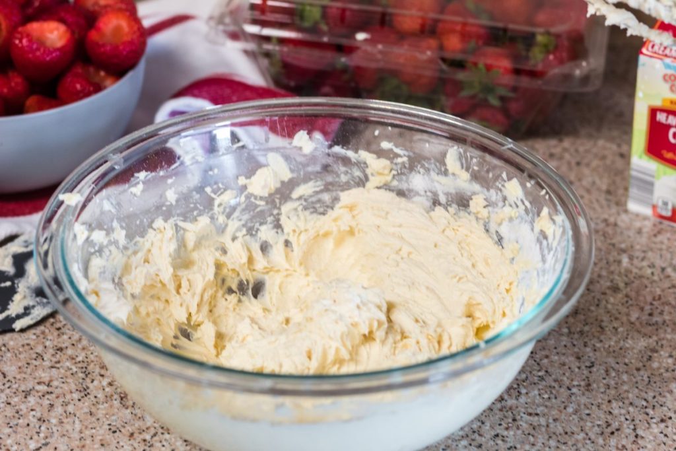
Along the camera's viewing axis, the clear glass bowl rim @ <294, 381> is 48.8 centimetres out.
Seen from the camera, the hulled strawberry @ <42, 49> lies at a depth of 69.0 centimetres.
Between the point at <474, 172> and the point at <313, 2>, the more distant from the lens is the point at <313, 2>.
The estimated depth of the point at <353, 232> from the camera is 65.0 centimetres.
